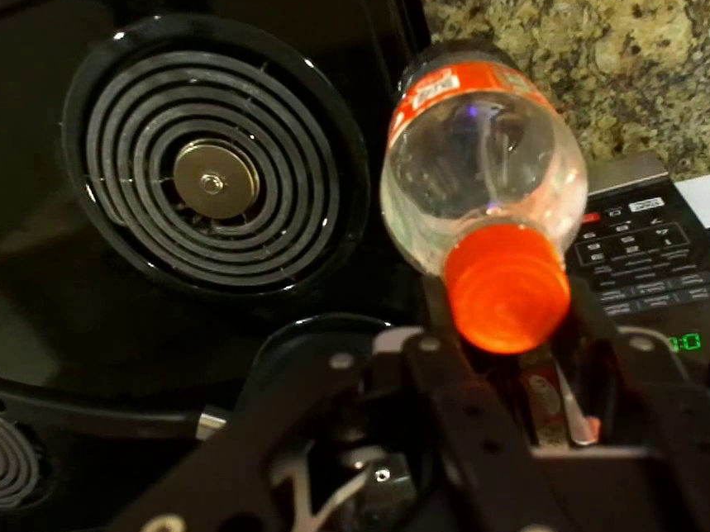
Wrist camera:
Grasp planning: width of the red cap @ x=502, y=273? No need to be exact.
About 3 centimetres.
